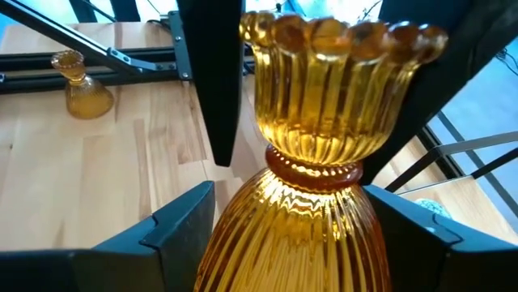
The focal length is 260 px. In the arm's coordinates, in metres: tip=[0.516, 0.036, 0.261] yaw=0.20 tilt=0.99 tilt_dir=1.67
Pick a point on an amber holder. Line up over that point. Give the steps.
Amber holder: at (315, 162)
Going straight down, the gripper lands at: (289, 191)
Gap right in the picture ≈ -0.004 m
Gap up in the picture ≈ -0.013 m (as if seen from straight overhead; perspective puts the point's pixel above the landing spot)
Picture right, in the arm's axes = (cos(yaw), sin(yaw)) = (cos(0.20), sin(0.20)) = (0.980, 0.199)
Picture up, in the arm's axes = (-sin(yaw), cos(yaw)) = (-0.199, 0.980)
Move = gap right × picture right + gap up × picture up = -0.004 × (0.980, 0.199) + (-0.013) × (-0.199, 0.980) = (-0.001, -0.014) m
Goal = tip + move = (0.516, 0.036) + (-0.001, -0.014) = (0.515, 0.022) m
Distance to move = √((-0.001)² + (-0.014)²) = 0.014 m
Lined up already (within 0.02 m)? 0.014 < 0.02, so yes
